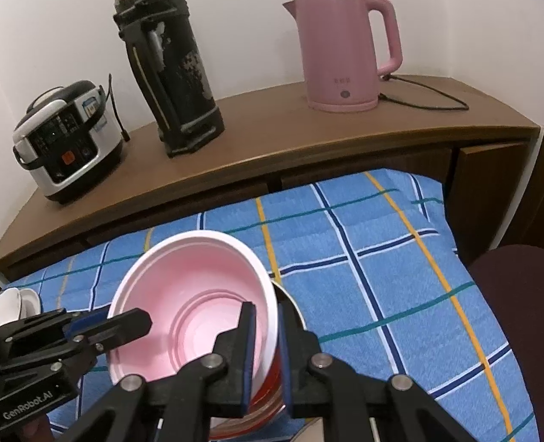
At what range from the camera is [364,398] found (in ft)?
0.187

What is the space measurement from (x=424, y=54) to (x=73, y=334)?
1.010m

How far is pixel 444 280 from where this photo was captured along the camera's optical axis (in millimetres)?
214

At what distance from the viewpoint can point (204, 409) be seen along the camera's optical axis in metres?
0.056

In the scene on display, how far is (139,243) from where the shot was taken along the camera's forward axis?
331mm

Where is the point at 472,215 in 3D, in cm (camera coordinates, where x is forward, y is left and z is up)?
(49.8, -49.1, 2.5)

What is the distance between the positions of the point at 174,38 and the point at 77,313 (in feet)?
1.245

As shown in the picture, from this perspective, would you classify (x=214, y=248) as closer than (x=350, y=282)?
Yes

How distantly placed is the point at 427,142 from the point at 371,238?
23.7 cm

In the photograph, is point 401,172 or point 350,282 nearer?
point 350,282

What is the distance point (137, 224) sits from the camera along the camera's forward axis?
0.375 m

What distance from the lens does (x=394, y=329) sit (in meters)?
0.193

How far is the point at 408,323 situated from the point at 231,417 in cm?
19.1

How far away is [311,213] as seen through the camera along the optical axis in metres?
0.315

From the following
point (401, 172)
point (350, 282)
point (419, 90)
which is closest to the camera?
point (350, 282)

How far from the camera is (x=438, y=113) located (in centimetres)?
40.0

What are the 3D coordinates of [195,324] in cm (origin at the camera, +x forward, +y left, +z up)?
(17.6, 5.6, -7.6)
